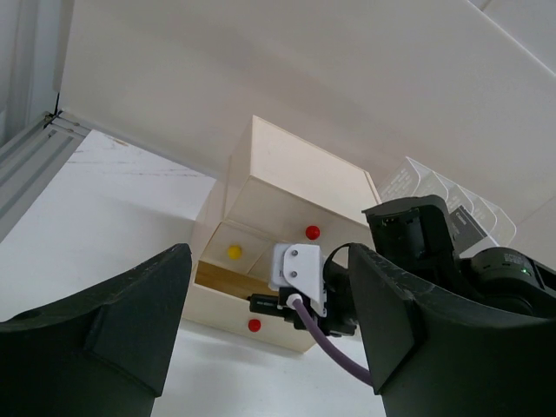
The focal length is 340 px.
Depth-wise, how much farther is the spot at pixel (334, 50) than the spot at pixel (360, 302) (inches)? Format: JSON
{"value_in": 20.3}
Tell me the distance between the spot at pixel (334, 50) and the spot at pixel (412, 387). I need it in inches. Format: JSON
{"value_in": 26.3}
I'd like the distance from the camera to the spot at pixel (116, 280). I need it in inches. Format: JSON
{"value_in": 4.0}
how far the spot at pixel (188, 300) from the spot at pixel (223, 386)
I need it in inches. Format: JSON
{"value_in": 4.8}
